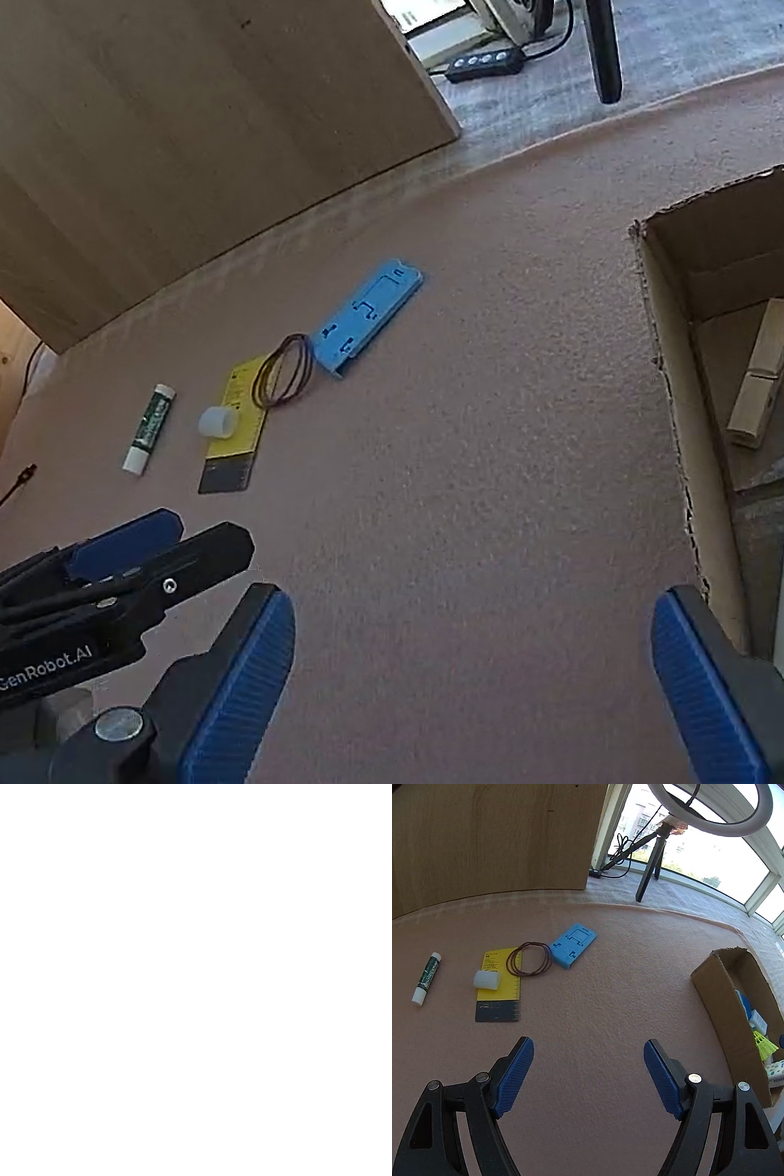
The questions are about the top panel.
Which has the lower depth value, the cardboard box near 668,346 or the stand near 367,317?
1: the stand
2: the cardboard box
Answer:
2
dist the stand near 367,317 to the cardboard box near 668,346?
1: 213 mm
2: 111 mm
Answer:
1
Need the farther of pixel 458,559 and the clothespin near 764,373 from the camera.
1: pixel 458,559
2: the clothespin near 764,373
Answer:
1
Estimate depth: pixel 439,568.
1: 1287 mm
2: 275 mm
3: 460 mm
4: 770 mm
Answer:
2
